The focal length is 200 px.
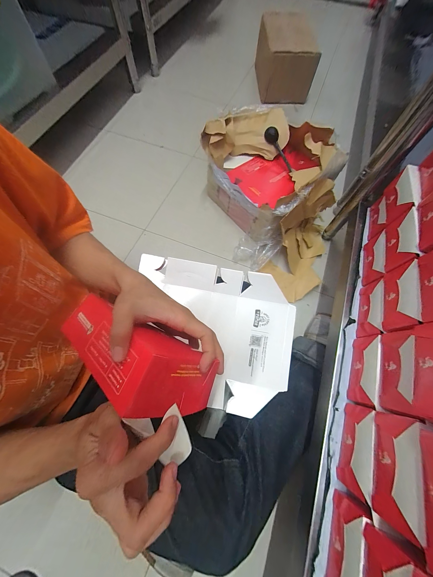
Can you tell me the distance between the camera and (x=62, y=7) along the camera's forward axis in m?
0.828

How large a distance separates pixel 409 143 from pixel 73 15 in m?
1.348

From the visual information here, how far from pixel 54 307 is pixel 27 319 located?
0.033 meters

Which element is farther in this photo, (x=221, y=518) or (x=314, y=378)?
(x=314, y=378)

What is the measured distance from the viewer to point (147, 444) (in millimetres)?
166

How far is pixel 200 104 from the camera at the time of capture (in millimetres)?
927

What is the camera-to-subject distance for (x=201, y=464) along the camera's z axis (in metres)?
0.325

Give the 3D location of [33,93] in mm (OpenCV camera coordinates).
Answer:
(-550, -586, 605)

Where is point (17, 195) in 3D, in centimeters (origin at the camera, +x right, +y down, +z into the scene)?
(-22.6, -10.6, 22.9)

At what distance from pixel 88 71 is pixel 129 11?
335 mm

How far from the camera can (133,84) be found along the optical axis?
2.950 feet

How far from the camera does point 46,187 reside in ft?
0.882

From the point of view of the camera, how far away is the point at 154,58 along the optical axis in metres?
0.914

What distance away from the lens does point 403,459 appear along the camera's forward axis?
0.229 m

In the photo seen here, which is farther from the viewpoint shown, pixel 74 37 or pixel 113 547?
pixel 74 37

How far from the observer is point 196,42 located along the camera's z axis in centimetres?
113.3

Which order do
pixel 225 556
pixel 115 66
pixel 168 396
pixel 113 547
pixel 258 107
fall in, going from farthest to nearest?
1. pixel 115 66
2. pixel 258 107
3. pixel 113 547
4. pixel 225 556
5. pixel 168 396

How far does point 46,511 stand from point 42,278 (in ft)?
1.867

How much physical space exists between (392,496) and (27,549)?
661 mm

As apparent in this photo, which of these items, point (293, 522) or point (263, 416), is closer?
point (263, 416)

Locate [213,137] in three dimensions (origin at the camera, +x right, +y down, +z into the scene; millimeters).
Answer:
(-9, -428, 569)

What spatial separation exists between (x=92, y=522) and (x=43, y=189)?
2.222ft

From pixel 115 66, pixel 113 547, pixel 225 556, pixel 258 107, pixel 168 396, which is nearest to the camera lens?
pixel 168 396
